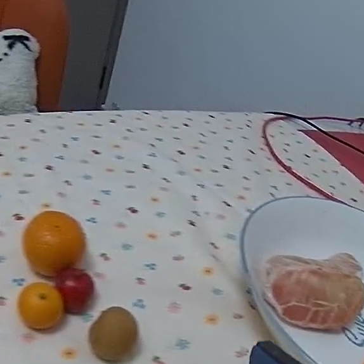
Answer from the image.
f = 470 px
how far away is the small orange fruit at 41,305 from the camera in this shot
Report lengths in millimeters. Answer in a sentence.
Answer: Seen from the camera, the small orange fruit at 41,305 lies at a depth of 245 mm.
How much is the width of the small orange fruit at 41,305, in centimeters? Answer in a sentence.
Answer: The estimated width of the small orange fruit at 41,305 is 2.5 cm.
